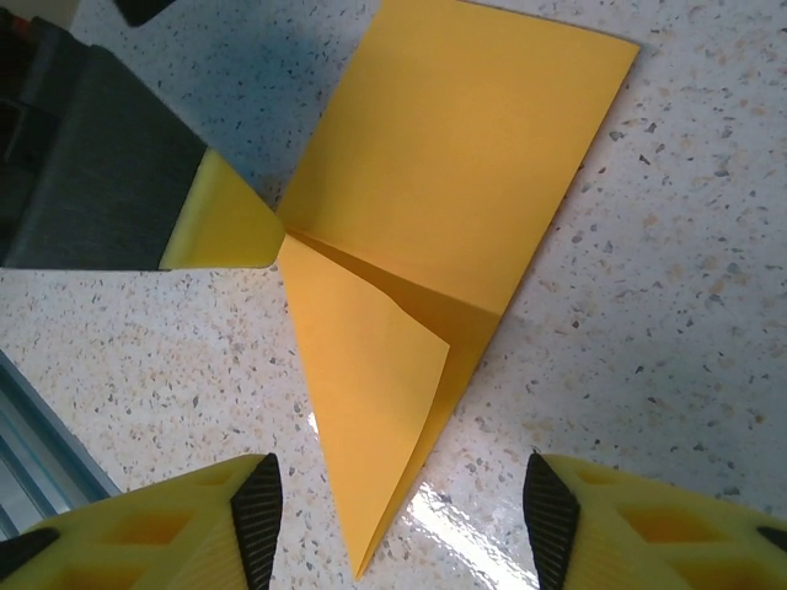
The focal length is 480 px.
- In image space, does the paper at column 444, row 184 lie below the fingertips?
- no
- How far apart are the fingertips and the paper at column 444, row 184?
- 11.2 centimetres
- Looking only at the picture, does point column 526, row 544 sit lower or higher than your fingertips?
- lower
